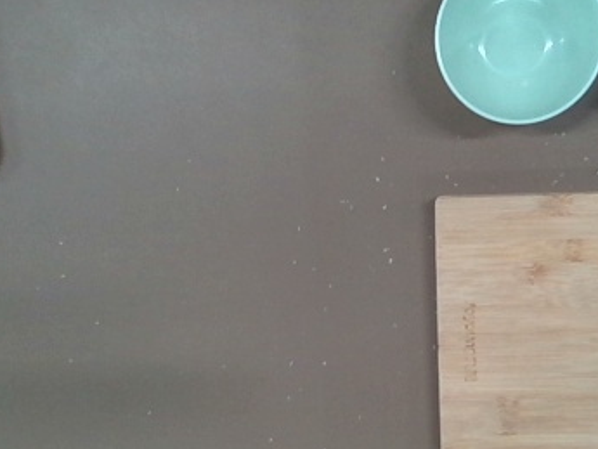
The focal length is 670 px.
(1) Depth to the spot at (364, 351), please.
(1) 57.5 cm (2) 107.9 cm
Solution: (1) 57.5 cm
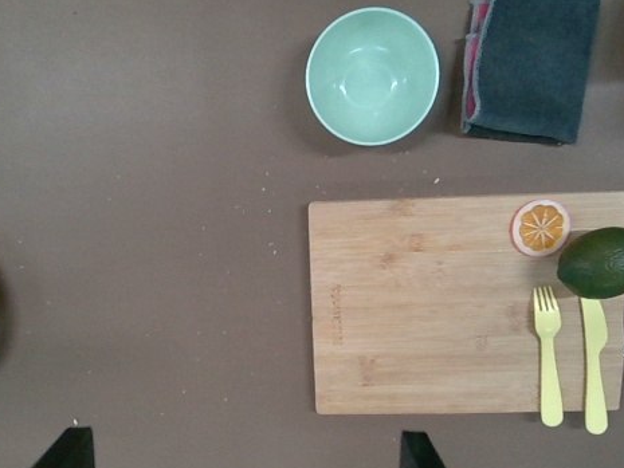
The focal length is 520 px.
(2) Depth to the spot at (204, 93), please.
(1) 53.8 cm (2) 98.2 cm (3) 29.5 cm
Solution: (1) 53.8 cm
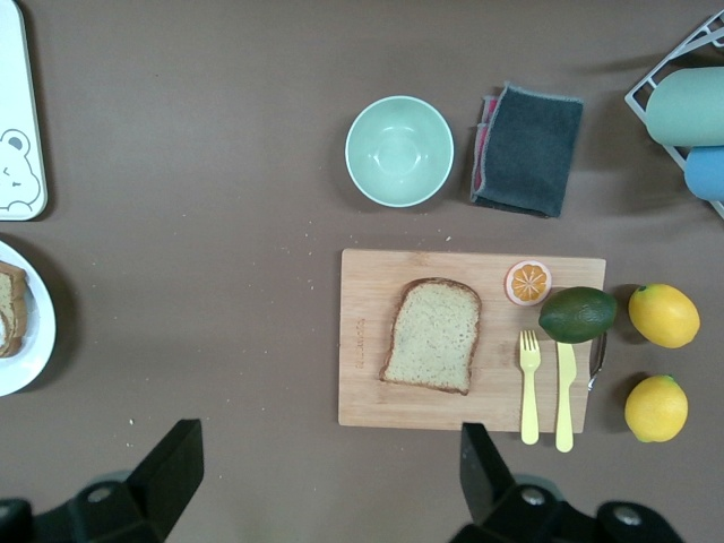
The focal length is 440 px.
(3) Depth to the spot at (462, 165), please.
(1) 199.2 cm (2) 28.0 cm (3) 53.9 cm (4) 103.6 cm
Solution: (3) 53.9 cm
